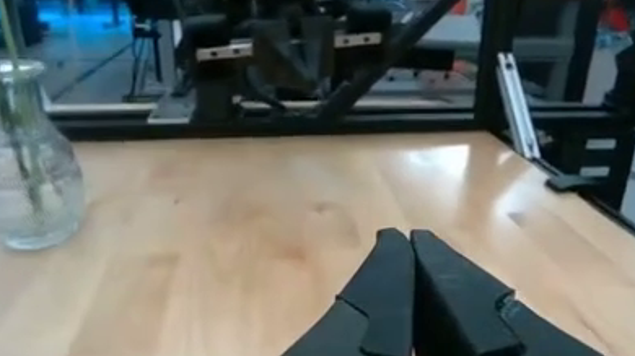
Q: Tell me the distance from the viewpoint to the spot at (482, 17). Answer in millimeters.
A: 689 mm
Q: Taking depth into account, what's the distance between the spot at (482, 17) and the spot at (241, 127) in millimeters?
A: 352 mm
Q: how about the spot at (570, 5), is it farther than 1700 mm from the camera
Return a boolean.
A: true
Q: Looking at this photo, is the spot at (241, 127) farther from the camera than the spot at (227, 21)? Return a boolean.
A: true
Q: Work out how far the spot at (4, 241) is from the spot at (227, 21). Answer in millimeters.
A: 251 mm
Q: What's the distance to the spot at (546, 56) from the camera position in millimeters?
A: 2815 mm
